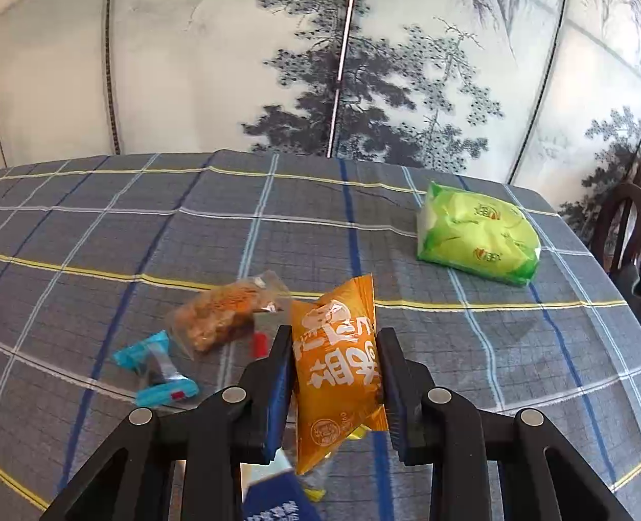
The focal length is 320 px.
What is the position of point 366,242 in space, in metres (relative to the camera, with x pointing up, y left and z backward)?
(0.019, -0.049, -0.331)

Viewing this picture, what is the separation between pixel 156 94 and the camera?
1.707 feet

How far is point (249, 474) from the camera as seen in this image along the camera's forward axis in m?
0.130

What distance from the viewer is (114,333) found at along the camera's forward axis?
0.698 feet

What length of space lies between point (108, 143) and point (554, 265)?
89.7cm

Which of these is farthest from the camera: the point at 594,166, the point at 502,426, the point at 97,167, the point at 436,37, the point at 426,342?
the point at 594,166

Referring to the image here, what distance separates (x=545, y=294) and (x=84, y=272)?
0.503 meters

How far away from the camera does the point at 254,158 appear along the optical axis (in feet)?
1.519

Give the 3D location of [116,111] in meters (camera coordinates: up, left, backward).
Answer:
(0.325, 0.458, -0.531)

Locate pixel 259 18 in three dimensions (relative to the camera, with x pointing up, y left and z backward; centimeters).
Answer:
(43.3, 11.6, -43.4)

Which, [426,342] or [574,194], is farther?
[574,194]

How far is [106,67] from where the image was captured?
0.460 metres

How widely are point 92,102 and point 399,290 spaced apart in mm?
742

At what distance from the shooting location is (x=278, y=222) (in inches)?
13.48

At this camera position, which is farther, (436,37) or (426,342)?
(436,37)

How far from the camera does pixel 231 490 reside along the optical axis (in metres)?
0.047

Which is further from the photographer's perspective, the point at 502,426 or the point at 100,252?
the point at 100,252

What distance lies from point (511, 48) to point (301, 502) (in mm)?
795

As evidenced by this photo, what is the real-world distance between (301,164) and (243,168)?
90mm

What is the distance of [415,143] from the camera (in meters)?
0.625

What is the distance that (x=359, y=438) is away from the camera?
0.177m

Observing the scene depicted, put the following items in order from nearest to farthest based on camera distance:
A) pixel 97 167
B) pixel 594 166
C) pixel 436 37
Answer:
pixel 97 167, pixel 436 37, pixel 594 166

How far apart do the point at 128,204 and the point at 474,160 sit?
0.714 m
